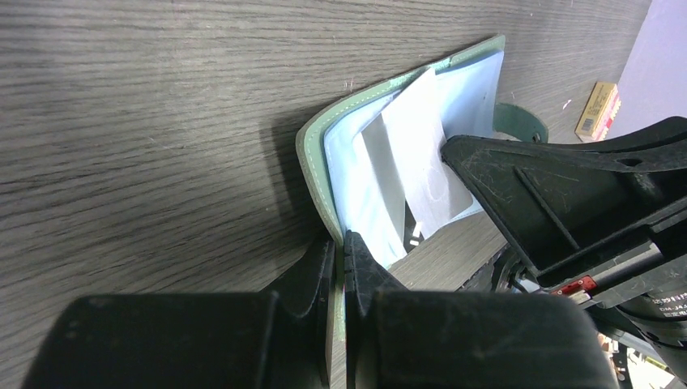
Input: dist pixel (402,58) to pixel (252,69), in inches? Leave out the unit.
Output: 2.8
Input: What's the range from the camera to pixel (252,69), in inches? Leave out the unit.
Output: 3.9
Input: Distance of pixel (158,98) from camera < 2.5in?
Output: No.
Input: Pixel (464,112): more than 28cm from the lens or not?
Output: No.
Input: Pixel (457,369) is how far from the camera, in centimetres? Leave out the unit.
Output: 3.0
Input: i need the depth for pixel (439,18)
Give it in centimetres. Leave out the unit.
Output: 15.5
